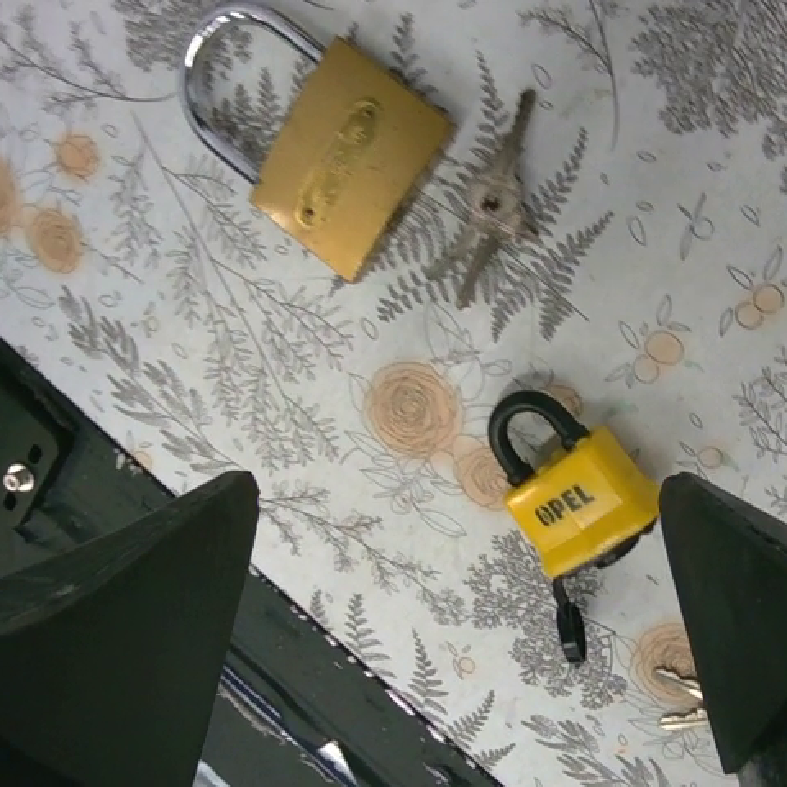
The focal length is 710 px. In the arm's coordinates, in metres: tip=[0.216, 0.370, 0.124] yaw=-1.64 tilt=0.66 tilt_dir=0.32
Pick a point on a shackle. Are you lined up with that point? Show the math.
Shackle: at (535, 402)
Going straight down, the gripper lands at: (555, 367)
Error right in the picture ≈ -0.004 m
Error up in the picture ≈ -0.010 m
Picture right, in the arm's axes = (cos(yaw), sin(yaw)) = (cos(-1.64), sin(-1.64)) = (-0.069, -0.998)
Picture up, in the arm's axes = (-sin(yaw), cos(yaw)) = (0.998, -0.069)
Move = error right · picture right + error up · picture up = -0.004 · (-0.069, -0.998) + (-0.010) · (0.998, -0.069) = (-0.010, 0.005) m
Goal = tip + move = (0.216, 0.370) + (-0.010, 0.005) = (0.206, 0.375) m
Distance to move = √((-0.010)² + 0.005²) = 0.011 m
Lined up (within 0.02 m)? 0.011 < 0.02, so yes
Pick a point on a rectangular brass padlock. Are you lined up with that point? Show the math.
Rectangular brass padlock: at (361, 140)
Going straight down, the gripper lands at: (555, 367)
Error right in the picture ≈ -0.065 m
Error up in the picture ≈ 0.079 m
Picture right, in the arm's axes = (cos(yaw), sin(yaw)) = (cos(-1.64), sin(-1.64)) = (-0.069, -0.998)
Picture up, in the arm's axes = (-sin(yaw), cos(yaw)) = (0.998, -0.069)
Move = error right · picture right + error up · picture up = -0.065 · (-0.069, -0.998) + 0.079 · (0.998, -0.069) = (0.083, 0.059) m
Goal = tip + move = (0.216, 0.370) + (0.083, 0.059) = (0.299, 0.429) m
Distance to move = √(0.083² + 0.059²) = 0.102 m
Lined up (within 0.02 m)? 0.102 ≥ 0.02, so no
